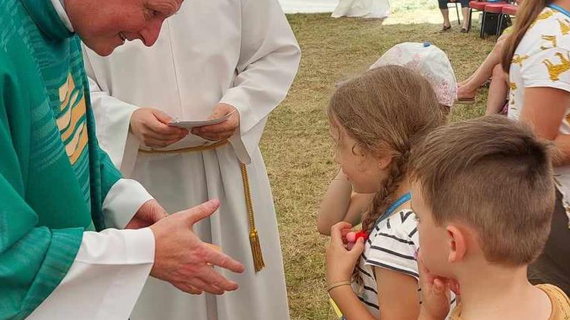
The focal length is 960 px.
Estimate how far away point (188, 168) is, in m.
2.30
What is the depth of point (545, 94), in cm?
205.1
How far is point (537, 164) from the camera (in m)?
1.39
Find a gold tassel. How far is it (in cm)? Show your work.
Location: (251, 216)
Edges: (241, 162), (260, 271)
Apparent span = sqrt((260 - 241)^2 + (271 - 162)^2) = 111 px
True span ≈ 27.4 cm
Depth = focal length * true span / apparent span = 960 * 27.4 / 111 = 237.0 cm
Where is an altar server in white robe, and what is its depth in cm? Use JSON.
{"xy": [196, 170], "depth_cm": 230.9}
